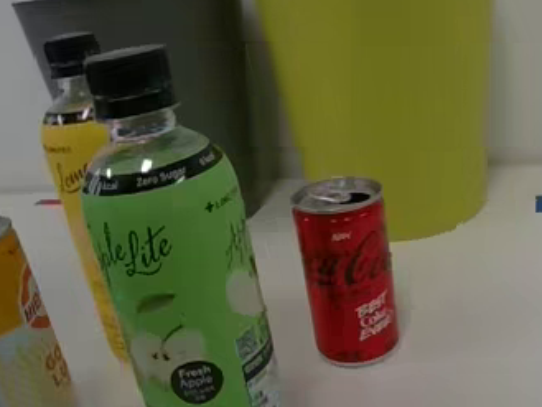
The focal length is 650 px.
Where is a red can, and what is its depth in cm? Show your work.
Location: (345, 249)
Endpoints: (334, 178), (358, 363)
Span in pixels = √((358 - 334)² + (363 - 178)²) = 187 px
Physical span ≈ 11.0 cm
Distance = focal length × physical span / span in pixels = 650 × 11.0 / 187 = 38.2 cm
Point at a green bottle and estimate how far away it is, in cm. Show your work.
Location: (168, 228)
Endpoints: (112, 296), (255, 261)
Span in pixels = √((255 - 112)² + (296 - 261)²) = 147 px
Physical span ≈ 5.8 cm
Distance = focal length × physical span / span in pixels = 650 × 5.8 / 147 = 25.6 cm
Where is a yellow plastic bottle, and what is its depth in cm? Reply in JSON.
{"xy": [70, 132], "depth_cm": 36.0}
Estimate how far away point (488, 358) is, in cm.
37.5
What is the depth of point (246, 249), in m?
0.266
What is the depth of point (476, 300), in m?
0.434
